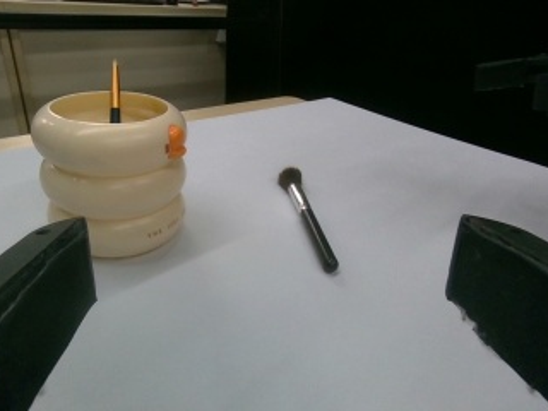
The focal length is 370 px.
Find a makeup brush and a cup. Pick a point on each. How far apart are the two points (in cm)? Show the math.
Makeup brush: pixel (309, 221), depth ≈ 31.5 cm
Cup: pixel (110, 172), depth ≈ 22.9 cm
Difference across the image ≈ 14.4 cm
Depth difference = 31.5 - 22.9 = 8.6 cm
Distance = sqrt(difference across the image^2 + depth difference^2) = sqrt(14.4^2 + 8.6^2) = 16.8 cm
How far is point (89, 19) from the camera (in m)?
1.056
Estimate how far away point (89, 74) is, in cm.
150.4
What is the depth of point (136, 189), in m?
0.240
